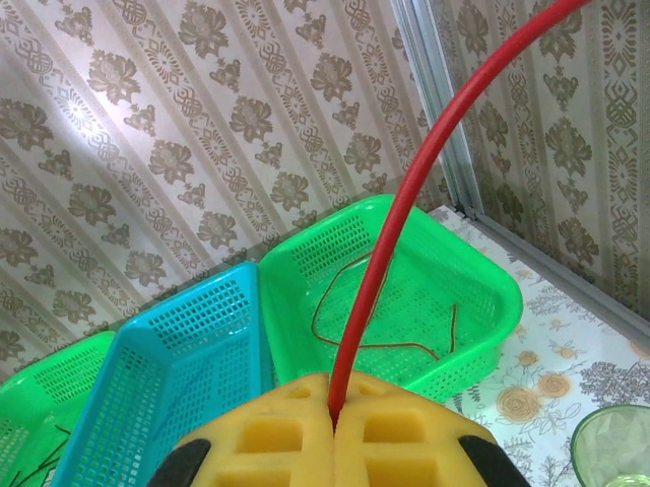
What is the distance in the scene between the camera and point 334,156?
672 millimetres

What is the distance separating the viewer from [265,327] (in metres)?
0.508

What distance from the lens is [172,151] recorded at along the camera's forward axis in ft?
1.990

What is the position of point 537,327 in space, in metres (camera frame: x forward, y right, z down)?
(0.460, 0.245, 0.098)

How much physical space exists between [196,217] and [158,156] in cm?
11.3

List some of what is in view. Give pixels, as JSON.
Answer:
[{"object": "held red cable", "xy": [407, 203]}, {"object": "thin red cable", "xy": [386, 345]}]

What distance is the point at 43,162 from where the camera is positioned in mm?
570

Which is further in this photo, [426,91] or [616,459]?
[426,91]

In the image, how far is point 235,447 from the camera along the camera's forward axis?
6.2 cm

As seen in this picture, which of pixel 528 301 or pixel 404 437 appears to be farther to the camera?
pixel 528 301

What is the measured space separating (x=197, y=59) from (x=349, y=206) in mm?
320

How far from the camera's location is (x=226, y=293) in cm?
65.9

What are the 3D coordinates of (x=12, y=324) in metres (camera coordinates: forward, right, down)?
(0.666, -0.535, 0.138)

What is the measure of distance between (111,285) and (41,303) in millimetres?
116

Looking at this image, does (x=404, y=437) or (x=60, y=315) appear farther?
(x=60, y=315)

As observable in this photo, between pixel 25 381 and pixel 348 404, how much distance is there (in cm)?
84.3

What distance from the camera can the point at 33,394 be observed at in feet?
2.291

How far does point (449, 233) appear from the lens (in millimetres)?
501
